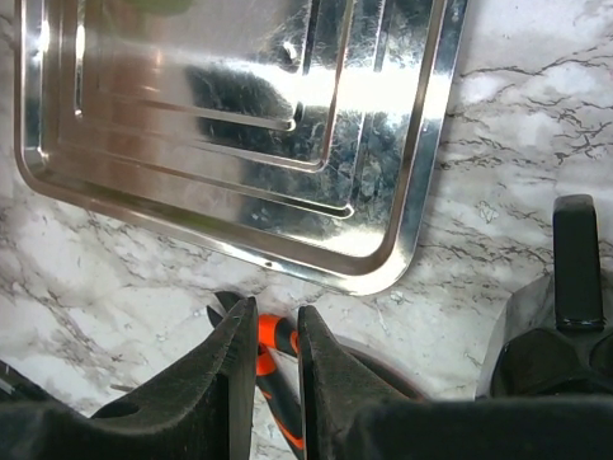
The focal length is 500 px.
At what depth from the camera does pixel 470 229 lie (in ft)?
0.87

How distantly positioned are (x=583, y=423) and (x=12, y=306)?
1.759ft

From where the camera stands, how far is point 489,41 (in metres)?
0.25

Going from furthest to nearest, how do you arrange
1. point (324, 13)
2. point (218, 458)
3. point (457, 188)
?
point (324, 13)
point (457, 188)
point (218, 458)

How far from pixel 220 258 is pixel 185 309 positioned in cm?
5.3

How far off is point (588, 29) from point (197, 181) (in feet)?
0.79

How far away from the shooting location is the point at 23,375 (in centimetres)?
48.2

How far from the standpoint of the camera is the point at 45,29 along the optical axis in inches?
15.44

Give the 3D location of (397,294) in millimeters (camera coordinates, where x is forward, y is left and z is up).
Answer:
(287, -53, -37)

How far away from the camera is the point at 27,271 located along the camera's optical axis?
1.477ft

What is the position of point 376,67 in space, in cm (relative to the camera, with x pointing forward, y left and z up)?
(27.6, -3.8, 8.8)

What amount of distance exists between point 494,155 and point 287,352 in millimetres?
165

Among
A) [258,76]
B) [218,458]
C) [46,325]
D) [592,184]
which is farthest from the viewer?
[46,325]

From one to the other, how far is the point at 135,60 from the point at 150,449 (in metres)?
0.35

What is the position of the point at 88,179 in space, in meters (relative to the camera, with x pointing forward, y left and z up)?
(0.394, 0.174, 0.040)

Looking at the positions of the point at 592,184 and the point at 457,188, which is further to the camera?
the point at 457,188

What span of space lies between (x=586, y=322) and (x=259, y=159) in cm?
20.9

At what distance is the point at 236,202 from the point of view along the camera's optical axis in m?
0.33

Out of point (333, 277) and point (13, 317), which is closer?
point (333, 277)

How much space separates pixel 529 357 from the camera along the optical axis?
0.17 m

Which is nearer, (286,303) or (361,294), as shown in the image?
(361,294)

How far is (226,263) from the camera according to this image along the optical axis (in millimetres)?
342

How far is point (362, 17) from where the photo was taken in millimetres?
276
